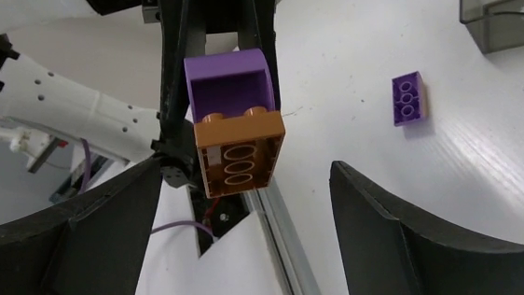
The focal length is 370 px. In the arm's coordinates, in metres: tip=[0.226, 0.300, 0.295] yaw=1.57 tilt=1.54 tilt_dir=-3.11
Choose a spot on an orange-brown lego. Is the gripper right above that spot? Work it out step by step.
Orange-brown lego: pixel (238, 147)
Spot straight below the gripper: (243, 167)
Gap right in the image: about 0.010 m
Gap up in the image: about -0.001 m
Image right, in the arm's axes = (cos(yaw), sin(yaw)) = (cos(1.57), sin(1.57)) = (0.001, 1.000)
Image up, in the arm's axes = (-sin(yaw), cos(yaw)) = (-1.000, 0.001)
Move = gap right * image right + gap up * image up = 0.010 * (0.001, 1.000) + (-0.001) * (-1.000, 0.001) = (0.001, 0.010) m
Target = tip + move = (0.226, 0.300) + (0.001, 0.010) = (0.227, 0.310) m
Length of the move = sqrt(0.001^2 + 0.010^2) = 0.010 m
Lined up (within 0.02 m)? 0.010 < 0.02, so yes
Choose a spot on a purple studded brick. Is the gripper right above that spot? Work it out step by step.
Purple studded brick: pixel (229, 83)
Spot straight below the gripper: (243, 167)
Gap right in the image: about 0.012 m, after correcting for the viewing angle (in raw pixels, the point is left of the landing spot)
Gap up in the image: about 0.024 m
Image right, in the arm's axes = (cos(yaw), sin(yaw)) = (cos(1.57), sin(1.57)) = (0.001, 1.000)
Image up, in the arm's axes = (-sin(yaw), cos(yaw)) = (-1.000, 0.001)
Move = gap right * image right + gap up * image up = 0.012 * (0.001, 1.000) + 0.024 * (-1.000, 0.001) = (-0.024, 0.012) m
Target = tip + move = (0.226, 0.300) + (-0.024, 0.012) = (0.202, 0.312) m
Length of the move = sqrt((-0.024)^2 + 0.012^2) = 0.027 m
Lined up (within 0.02 m)? 0.027 >= 0.02, so no
